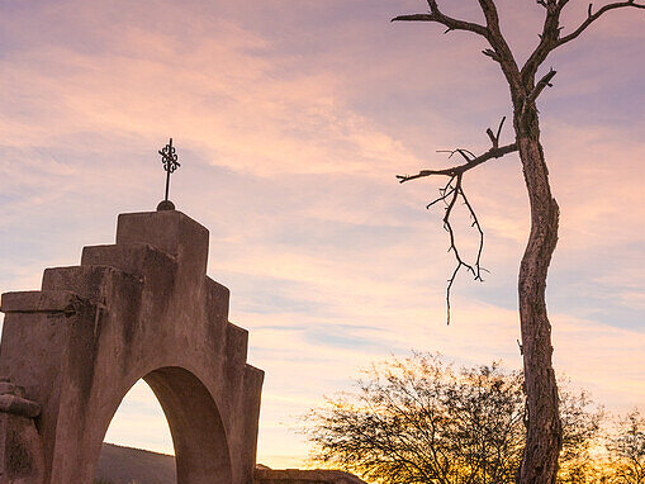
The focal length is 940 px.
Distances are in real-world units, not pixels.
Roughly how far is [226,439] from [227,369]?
68 centimetres

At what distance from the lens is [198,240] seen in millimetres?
8918

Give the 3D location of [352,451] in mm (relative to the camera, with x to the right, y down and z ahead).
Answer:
(777, 5116, 23400)

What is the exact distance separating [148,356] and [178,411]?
1605mm

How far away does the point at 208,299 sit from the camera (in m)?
9.13

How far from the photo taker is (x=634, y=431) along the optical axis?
22.6m

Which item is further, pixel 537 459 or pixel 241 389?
pixel 241 389

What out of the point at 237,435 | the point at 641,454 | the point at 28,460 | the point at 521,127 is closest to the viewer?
the point at 28,460

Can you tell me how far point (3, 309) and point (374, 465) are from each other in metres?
17.5

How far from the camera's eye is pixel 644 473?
22383 millimetres

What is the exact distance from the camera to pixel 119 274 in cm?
749

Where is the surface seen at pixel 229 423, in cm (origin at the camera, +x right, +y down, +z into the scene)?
(-91, 180, 961)

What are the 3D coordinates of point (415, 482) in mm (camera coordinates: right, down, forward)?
(2278, 5823, 23174)

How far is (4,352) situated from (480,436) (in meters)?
17.5

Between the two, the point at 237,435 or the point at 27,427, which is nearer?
the point at 27,427

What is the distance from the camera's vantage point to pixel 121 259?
7902 mm

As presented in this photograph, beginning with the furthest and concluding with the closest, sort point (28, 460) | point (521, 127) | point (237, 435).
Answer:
1. point (237, 435)
2. point (521, 127)
3. point (28, 460)

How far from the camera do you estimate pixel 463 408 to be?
23.3 m

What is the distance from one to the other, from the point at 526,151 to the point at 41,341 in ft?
14.1

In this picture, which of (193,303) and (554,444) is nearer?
(554,444)

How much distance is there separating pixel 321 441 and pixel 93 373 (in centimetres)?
1706

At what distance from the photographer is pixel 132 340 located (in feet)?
25.3

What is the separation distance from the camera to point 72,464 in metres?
6.94
